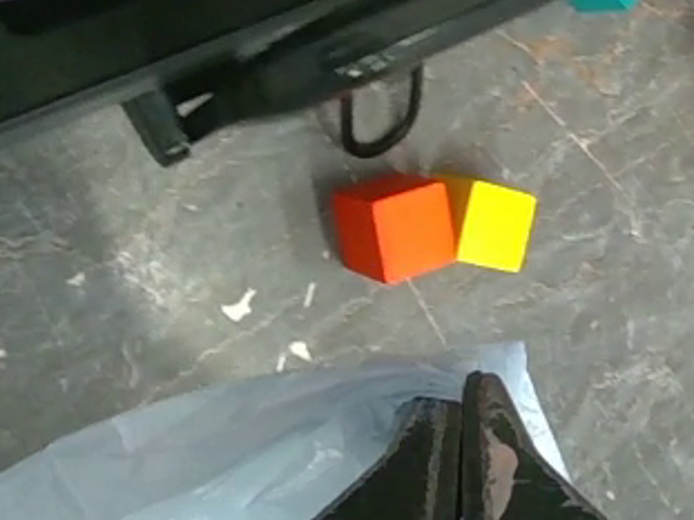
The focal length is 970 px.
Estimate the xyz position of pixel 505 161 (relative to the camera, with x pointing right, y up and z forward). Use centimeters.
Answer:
(5.4, 3.3, 32.4)

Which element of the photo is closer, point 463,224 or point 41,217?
point 41,217

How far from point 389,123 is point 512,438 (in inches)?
7.79

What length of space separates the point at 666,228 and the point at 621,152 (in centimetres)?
4.1

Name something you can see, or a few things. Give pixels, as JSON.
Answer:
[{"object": "blue film", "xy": [139, 492]}]

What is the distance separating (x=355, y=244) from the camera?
0.29m

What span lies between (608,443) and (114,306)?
0.669 ft

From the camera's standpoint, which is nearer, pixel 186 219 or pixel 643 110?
pixel 186 219

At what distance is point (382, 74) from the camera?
0.19 m

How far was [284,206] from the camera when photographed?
28.8 centimetres

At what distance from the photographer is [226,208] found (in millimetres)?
280

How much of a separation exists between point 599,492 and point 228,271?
0.608ft

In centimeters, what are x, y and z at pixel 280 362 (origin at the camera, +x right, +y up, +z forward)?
(-1.9, -3.1, 29.6)

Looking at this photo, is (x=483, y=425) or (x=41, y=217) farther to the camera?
(x=41, y=217)

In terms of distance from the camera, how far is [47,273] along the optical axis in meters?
0.26

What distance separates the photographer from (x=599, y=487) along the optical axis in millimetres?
374

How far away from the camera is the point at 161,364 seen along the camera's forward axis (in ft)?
0.92

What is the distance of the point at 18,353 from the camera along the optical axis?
0.853ft
